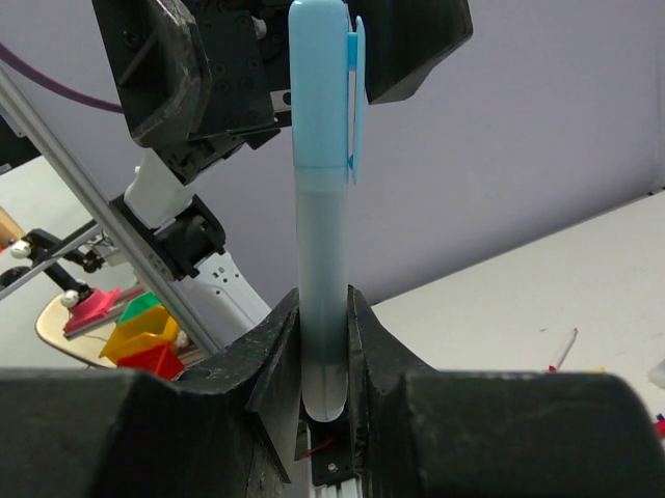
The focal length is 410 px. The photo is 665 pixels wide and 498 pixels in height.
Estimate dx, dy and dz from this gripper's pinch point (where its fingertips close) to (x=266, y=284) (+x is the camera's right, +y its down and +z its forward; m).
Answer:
(-0.150, 0.061, 0.711)

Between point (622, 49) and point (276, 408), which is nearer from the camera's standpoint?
point (276, 408)

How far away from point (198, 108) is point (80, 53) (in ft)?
2.12

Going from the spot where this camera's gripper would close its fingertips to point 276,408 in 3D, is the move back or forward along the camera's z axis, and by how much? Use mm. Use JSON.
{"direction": "back", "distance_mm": 70}

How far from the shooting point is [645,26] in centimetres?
70.2

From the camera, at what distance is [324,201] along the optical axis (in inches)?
4.23

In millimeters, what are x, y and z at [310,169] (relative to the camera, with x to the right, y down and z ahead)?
(-8, -20, 105)

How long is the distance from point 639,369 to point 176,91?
0.64 metres

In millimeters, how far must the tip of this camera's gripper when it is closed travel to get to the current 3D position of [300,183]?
55

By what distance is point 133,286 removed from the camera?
1.32 metres

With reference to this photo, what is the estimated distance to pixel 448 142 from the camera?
0.76 meters

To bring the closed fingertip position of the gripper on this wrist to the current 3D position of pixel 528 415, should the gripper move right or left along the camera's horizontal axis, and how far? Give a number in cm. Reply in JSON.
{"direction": "right", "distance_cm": 2.0}

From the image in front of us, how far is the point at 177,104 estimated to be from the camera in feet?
0.42

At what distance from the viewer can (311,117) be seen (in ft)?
0.33

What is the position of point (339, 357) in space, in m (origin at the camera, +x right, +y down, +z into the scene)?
(0.000, 0.033, 0.123)

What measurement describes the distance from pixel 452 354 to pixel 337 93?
64.3cm

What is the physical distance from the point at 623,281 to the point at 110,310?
1375mm

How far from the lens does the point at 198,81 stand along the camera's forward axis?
0.11m

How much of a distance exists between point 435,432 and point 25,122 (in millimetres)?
822

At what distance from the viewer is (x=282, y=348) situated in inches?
3.59

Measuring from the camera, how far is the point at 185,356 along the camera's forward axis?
3.123ft

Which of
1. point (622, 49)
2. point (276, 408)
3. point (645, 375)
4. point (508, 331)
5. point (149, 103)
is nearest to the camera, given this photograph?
point (276, 408)

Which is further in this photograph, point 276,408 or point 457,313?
point 457,313

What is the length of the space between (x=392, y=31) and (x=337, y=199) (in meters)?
0.09

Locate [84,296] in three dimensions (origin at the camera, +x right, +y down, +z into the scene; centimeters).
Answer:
(-83.9, 16.2, 132.7)

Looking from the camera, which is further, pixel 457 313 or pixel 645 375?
pixel 457 313

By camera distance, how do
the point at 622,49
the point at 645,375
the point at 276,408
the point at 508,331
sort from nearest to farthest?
the point at 276,408 < the point at 645,375 < the point at 508,331 < the point at 622,49
